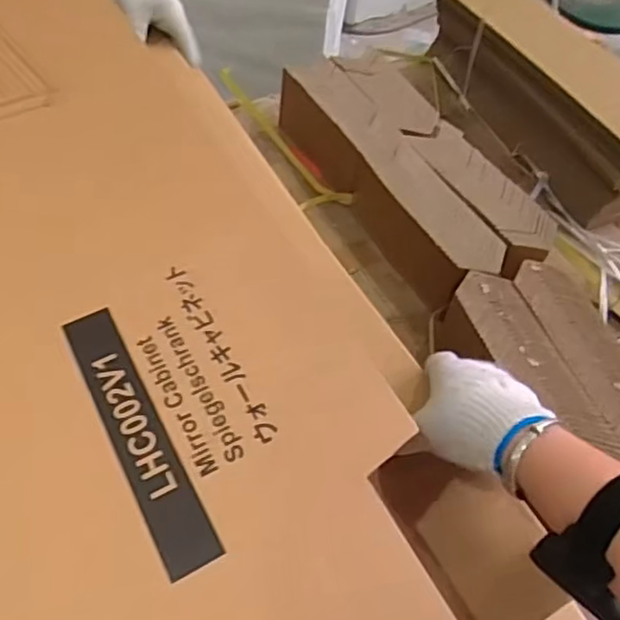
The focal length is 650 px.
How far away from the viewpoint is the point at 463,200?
85.0cm

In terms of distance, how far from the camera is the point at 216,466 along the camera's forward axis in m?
0.408

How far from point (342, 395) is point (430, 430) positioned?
7.9cm

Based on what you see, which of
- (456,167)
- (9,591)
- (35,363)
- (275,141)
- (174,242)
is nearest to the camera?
(9,591)

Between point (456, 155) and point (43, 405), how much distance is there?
2.172 ft

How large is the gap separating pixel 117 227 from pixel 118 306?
0.261 feet

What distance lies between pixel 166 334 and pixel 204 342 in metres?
0.028

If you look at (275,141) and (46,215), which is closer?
(46,215)

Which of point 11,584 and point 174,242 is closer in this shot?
point 11,584

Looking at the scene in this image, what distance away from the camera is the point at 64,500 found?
39.7cm

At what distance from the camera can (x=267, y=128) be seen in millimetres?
1079

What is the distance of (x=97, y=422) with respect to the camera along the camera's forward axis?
424 millimetres

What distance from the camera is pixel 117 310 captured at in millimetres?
471

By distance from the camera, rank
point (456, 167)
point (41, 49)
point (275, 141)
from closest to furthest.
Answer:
point (41, 49) < point (456, 167) < point (275, 141)

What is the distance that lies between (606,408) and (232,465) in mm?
446

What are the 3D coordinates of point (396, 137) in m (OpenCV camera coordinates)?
(0.121, -0.240, 0.909)

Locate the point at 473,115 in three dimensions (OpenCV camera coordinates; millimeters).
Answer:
(281, -334, 1120)

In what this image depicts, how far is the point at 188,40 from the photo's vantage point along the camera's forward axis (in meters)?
0.836

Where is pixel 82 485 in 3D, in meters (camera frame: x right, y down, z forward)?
(-0.140, 0.108, 0.401)

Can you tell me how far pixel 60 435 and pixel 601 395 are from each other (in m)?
0.538

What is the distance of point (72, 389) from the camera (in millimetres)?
438

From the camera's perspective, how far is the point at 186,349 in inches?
17.95

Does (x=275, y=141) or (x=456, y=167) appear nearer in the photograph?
(x=456, y=167)
